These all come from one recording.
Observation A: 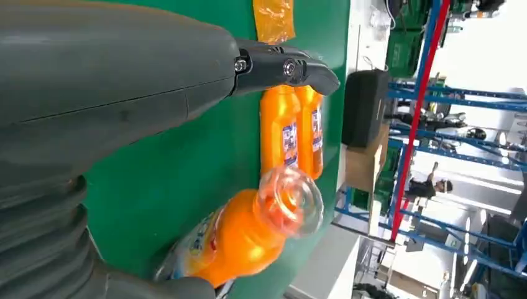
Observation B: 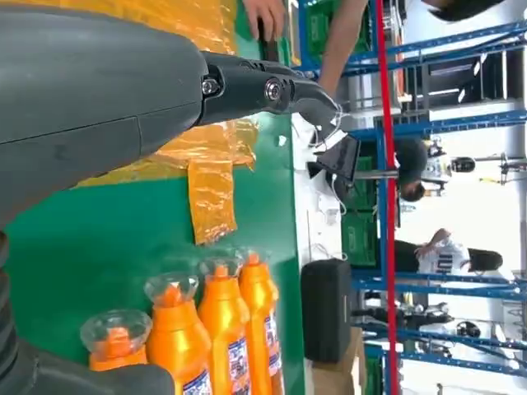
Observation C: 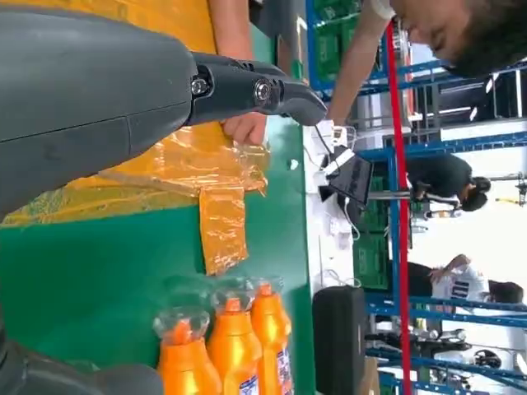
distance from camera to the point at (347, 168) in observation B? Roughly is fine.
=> Close to 96 cm.
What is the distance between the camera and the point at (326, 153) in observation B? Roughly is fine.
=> Around 96 cm.
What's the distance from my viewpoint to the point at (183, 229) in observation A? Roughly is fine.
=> It's 38 cm away.
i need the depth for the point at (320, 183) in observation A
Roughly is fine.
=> I'd say 79 cm.
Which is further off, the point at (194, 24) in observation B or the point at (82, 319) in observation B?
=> The point at (194, 24) in observation B is more distant.
